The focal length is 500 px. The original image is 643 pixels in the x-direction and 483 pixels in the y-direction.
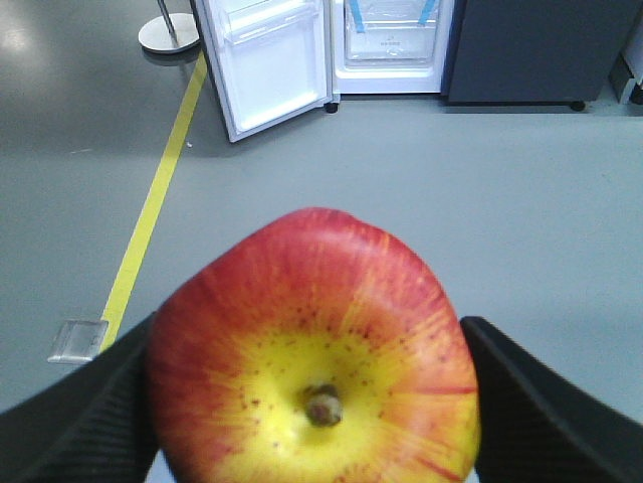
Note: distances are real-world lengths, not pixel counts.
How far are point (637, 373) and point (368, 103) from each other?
1.12 metres

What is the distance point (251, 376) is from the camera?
95mm

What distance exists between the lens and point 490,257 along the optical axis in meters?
1.31

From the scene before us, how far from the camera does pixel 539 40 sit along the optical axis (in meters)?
1.46

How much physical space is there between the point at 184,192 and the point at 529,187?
3.375 feet

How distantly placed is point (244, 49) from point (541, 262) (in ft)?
3.19

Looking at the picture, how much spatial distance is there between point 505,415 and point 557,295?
1.27 m

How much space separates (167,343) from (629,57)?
193.4 cm

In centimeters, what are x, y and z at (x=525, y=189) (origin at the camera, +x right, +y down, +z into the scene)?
(60.0, -10.6, 145.1)

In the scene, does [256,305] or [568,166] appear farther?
[568,166]

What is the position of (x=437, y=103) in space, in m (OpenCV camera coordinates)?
(0.407, -0.425, 1.717)

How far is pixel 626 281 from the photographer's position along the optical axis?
1.24 m

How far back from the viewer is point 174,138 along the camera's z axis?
5.505ft

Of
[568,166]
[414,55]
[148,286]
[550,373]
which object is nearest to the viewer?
[550,373]

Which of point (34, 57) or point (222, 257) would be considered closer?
point (222, 257)

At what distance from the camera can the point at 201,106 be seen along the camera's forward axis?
1.78 meters

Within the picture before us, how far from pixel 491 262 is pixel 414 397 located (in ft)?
4.21

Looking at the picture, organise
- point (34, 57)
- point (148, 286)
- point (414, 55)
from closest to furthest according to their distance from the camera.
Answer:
1. point (148, 286)
2. point (414, 55)
3. point (34, 57)

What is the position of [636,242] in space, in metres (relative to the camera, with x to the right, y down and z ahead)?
(0.835, 0.041, 1.316)

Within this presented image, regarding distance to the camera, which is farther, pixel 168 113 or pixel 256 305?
pixel 168 113

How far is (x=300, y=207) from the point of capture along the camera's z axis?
5.012ft

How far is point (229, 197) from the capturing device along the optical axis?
1495 millimetres

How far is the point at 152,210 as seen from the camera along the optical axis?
1479mm
